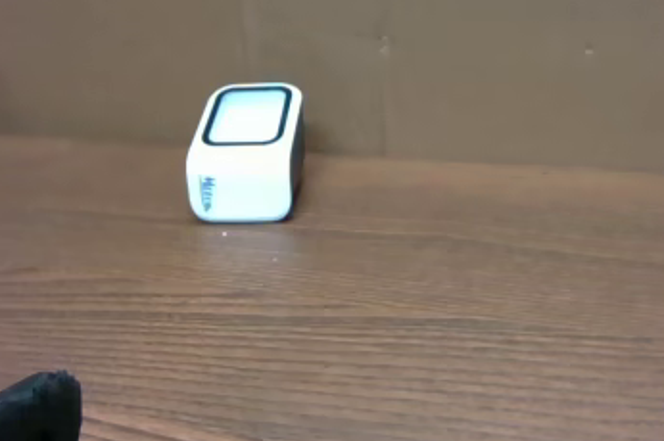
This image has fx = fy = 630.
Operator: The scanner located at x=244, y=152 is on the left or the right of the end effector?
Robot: left
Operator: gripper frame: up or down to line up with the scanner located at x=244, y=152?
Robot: down
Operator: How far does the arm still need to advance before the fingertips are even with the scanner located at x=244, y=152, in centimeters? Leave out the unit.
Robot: 41.1
